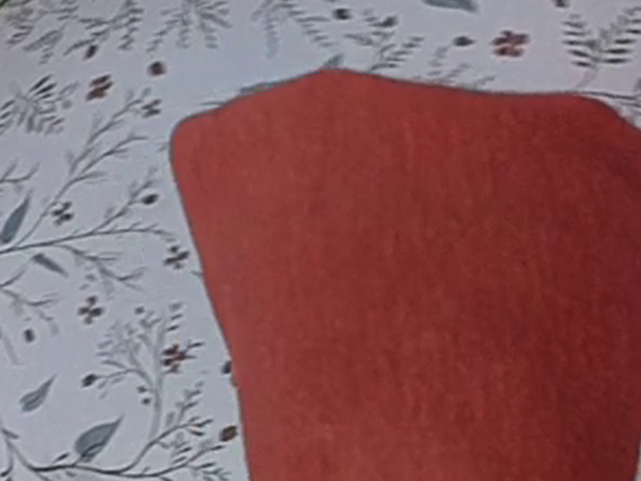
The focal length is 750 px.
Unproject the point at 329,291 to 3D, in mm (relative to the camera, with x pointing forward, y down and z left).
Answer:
(64, 4, -1)

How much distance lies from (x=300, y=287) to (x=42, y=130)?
0.405 m

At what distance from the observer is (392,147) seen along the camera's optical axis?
6.6 cm

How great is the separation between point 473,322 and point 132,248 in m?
0.332

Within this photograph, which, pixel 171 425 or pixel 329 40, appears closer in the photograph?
pixel 171 425

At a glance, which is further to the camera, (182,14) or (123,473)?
(182,14)

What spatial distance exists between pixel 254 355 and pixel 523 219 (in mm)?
27

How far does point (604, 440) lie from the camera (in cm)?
6.2

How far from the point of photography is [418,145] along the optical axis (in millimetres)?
66

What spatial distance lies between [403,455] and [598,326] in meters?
0.021

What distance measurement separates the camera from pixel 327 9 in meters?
0.390

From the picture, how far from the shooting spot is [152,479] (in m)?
0.328

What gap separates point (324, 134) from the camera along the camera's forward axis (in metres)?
0.068

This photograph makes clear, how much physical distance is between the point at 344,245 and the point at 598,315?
0.077 ft

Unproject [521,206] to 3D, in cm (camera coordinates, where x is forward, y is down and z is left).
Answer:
(6.4, -0.3, -1.8)

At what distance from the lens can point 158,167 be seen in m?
0.388

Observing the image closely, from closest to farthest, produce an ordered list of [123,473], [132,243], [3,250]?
[123,473], [132,243], [3,250]

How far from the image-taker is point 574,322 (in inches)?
2.45

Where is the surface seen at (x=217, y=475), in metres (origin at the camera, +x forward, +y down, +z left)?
(0.319, 0.103, 0.047)

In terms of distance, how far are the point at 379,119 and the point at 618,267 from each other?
0.026 m

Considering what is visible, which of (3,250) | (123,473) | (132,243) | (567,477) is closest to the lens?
(567,477)

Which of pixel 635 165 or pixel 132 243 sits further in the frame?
pixel 132 243

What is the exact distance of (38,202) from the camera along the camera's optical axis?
408mm
